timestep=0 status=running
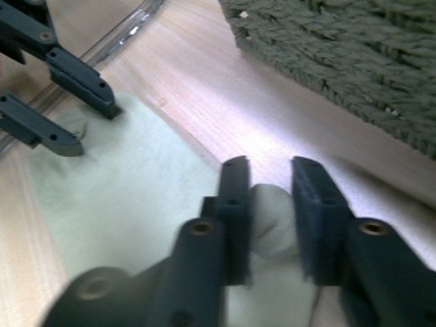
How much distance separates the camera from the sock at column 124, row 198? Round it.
Approximately 6 inches
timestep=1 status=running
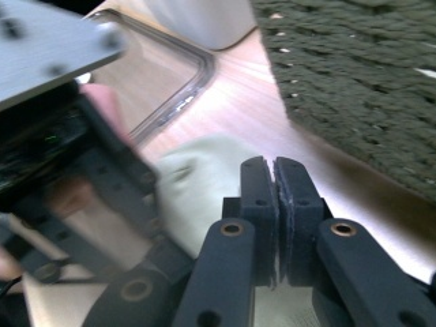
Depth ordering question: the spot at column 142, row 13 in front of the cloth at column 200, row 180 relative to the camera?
Nope
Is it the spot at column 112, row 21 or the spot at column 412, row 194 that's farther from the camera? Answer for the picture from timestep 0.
The spot at column 112, row 21
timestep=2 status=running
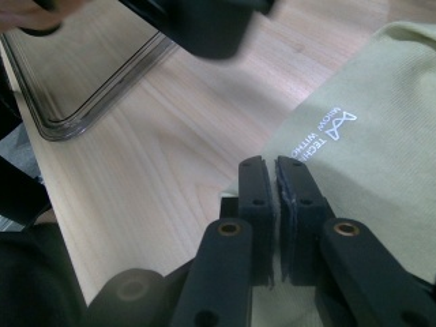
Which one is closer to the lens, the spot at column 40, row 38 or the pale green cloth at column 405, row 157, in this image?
The pale green cloth at column 405, row 157
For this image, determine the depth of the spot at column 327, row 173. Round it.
Approximately 4 inches
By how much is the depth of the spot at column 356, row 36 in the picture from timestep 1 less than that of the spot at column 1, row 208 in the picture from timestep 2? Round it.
13 inches
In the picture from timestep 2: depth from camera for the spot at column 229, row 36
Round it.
Approximately 3 inches
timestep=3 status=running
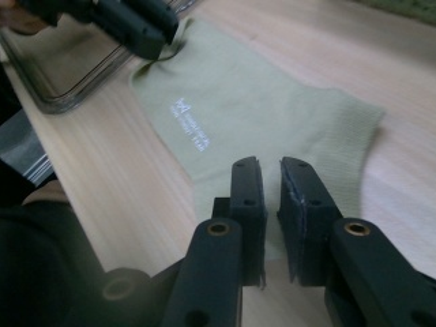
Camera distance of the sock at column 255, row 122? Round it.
Approximately 6 inches
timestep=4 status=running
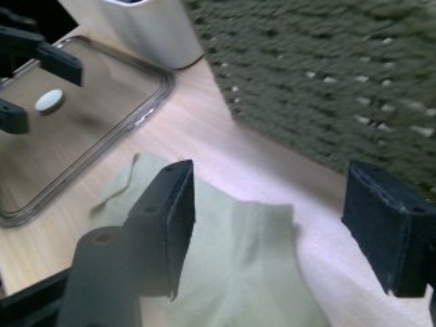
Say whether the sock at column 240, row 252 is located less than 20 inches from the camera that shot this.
Yep
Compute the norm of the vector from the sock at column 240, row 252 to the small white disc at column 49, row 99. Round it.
Approximately 12 inches
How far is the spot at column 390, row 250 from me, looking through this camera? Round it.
Approximately 3 inches
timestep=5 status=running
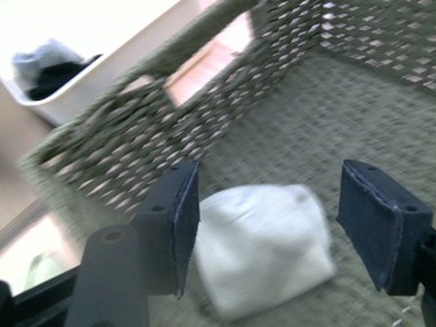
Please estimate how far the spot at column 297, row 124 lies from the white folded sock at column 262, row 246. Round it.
Approximately 5 inches
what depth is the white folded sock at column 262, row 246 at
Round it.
Approximately 7 inches
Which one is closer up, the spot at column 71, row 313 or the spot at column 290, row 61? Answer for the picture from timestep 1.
The spot at column 290, row 61
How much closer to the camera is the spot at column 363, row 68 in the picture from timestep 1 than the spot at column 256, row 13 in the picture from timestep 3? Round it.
4 inches
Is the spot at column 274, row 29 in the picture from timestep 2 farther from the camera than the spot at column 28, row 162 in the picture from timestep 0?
Nope
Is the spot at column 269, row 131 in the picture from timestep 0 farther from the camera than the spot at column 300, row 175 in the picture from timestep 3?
Yep
